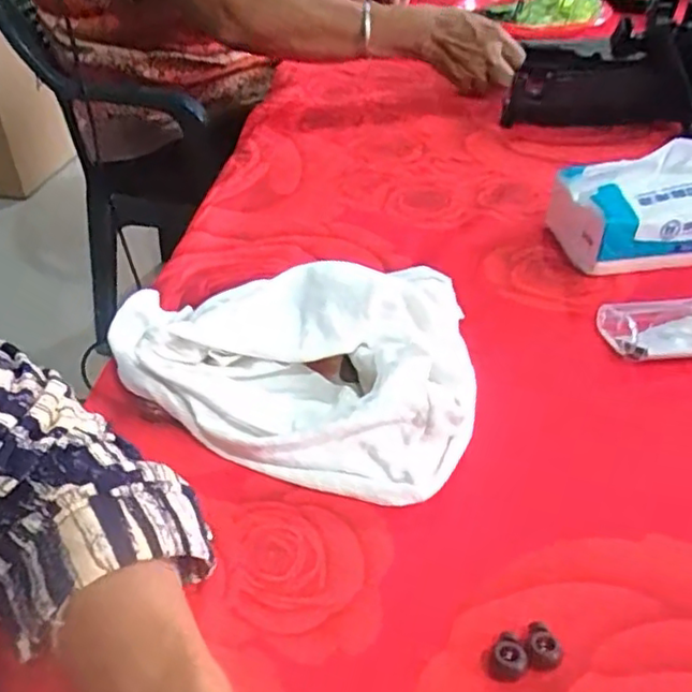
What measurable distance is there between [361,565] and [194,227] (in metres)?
0.367

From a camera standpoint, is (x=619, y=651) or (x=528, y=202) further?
(x=528, y=202)

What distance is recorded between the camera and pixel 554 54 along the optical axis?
2.802 ft

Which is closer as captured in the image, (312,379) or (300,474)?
(300,474)

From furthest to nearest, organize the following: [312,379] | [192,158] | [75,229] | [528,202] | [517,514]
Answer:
[75,229] → [192,158] → [528,202] → [312,379] → [517,514]

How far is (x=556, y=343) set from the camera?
1.555 ft

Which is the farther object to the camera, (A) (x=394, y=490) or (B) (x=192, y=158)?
(B) (x=192, y=158)

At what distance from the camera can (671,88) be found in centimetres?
74.4

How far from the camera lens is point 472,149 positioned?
2.336ft

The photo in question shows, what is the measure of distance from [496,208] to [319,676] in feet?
1.461

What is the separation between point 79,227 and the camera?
1705mm

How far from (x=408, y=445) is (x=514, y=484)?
0.204ft

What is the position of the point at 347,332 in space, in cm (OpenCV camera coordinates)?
(0.0, -0.8, 42.0)

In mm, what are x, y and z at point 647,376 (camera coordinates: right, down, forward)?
(186, 19, 440)

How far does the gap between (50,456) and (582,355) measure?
1.082 feet

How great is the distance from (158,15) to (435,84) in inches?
14.32

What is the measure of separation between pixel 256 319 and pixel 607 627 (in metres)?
0.253

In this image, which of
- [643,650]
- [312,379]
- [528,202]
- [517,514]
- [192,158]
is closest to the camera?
[643,650]

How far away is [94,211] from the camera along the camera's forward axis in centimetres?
106.5

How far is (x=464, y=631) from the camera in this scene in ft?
1.017

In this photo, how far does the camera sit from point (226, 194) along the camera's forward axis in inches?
26.25

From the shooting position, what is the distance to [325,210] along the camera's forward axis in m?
0.634

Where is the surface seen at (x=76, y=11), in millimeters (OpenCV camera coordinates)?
(-355, -439, 905)
